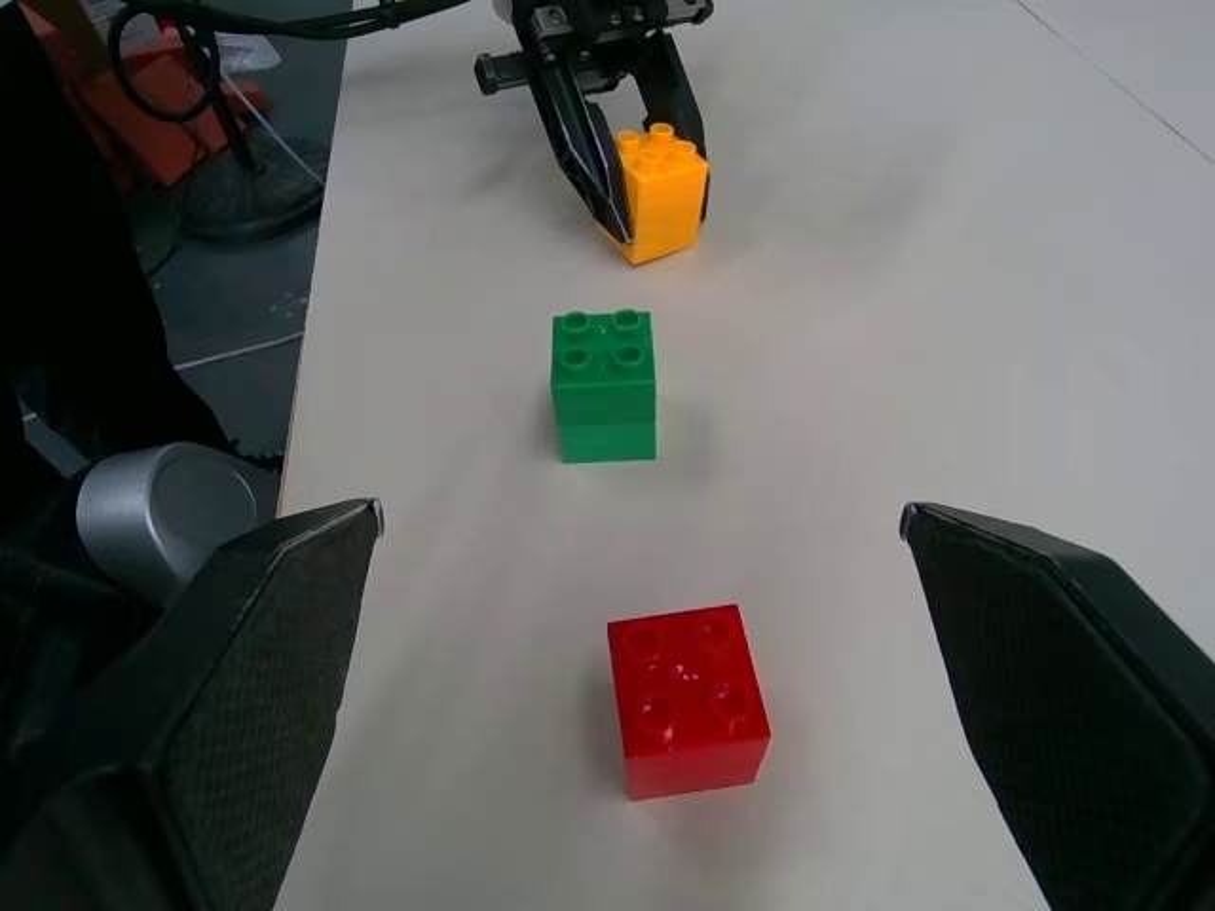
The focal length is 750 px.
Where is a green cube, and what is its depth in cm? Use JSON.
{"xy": [604, 386], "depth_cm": 21.3}
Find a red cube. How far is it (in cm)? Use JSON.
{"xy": [688, 699], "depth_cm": 15.5}
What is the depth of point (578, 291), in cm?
29.4
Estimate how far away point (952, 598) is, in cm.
9.0
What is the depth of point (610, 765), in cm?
18.0
